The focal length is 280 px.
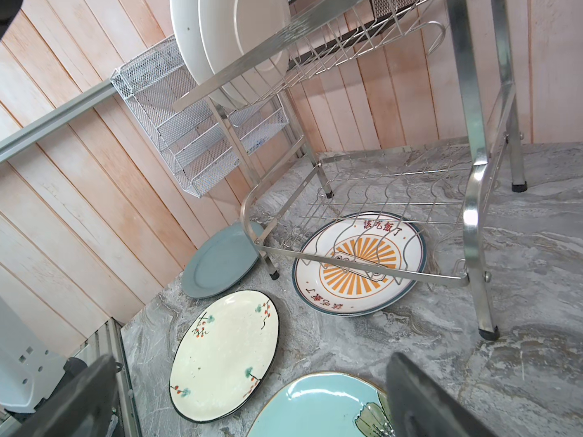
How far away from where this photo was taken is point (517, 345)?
1.018 ft

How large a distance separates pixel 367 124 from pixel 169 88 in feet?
1.650

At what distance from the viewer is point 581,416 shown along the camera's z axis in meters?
0.259

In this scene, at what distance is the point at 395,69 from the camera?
0.617 m

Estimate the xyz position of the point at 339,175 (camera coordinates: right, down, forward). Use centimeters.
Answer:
(11.3, -10.0, 71.6)

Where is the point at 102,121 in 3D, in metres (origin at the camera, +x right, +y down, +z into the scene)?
(-0.465, -0.221, 0.614)

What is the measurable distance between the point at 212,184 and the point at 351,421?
0.541m

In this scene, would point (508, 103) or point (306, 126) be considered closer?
point (508, 103)

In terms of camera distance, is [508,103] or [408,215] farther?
[408,215]

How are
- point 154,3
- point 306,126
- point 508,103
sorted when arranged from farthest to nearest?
point 306,126
point 154,3
point 508,103

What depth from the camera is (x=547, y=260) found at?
0.362 m

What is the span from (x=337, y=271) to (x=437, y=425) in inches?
15.75

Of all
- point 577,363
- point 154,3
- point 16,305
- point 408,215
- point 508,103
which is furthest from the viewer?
point 154,3

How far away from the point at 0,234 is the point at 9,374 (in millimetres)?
428

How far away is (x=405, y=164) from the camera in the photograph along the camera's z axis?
2.061 ft

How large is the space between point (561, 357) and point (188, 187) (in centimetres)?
71.3

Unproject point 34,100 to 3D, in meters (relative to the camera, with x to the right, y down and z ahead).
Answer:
(-0.563, -0.242, 0.525)

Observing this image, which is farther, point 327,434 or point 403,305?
point 403,305

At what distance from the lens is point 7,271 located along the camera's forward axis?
1.775 ft

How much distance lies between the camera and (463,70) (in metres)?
0.245

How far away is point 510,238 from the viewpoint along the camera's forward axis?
40.1cm

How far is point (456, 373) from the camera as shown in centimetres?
31.1

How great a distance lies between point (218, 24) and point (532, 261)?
0.454 metres
